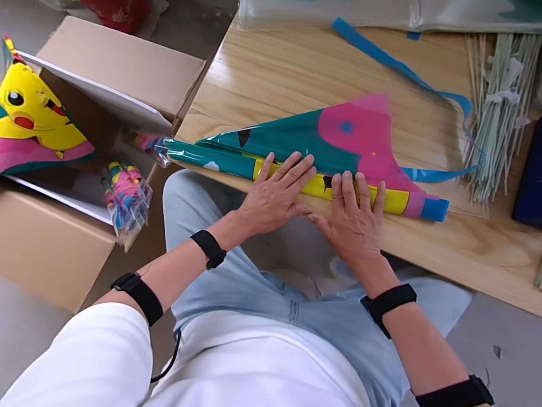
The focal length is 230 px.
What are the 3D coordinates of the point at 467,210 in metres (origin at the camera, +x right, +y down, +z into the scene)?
(0.361, 0.013, 0.430)

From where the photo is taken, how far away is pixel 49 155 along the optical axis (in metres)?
0.740

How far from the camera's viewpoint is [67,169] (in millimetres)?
957

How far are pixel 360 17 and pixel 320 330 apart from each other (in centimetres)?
63.5

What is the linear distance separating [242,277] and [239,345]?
13.4 centimetres

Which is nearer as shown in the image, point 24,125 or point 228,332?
point 228,332

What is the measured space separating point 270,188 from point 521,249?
0.454 meters

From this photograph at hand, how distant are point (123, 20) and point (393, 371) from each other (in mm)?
1521

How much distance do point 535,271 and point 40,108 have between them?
1232 mm

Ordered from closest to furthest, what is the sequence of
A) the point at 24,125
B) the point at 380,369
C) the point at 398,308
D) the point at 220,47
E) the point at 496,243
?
the point at 398,308 → the point at 380,369 → the point at 496,243 → the point at 220,47 → the point at 24,125

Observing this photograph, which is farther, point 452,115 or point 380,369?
point 452,115

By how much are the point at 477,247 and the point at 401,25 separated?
45.8 cm

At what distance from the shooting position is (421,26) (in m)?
0.466

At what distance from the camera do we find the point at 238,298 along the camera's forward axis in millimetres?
426

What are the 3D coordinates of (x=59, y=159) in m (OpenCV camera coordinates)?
(-0.693, -0.143, 0.768)

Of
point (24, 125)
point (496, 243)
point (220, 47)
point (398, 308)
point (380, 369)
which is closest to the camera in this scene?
point (398, 308)

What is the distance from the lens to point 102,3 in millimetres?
980

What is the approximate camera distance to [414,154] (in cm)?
44.7

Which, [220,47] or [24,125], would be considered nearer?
[220,47]

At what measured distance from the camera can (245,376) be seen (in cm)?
25.6

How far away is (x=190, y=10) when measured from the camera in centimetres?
109.1

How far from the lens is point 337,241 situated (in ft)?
1.365

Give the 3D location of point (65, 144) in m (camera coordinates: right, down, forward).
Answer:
(-0.672, -0.193, 0.768)
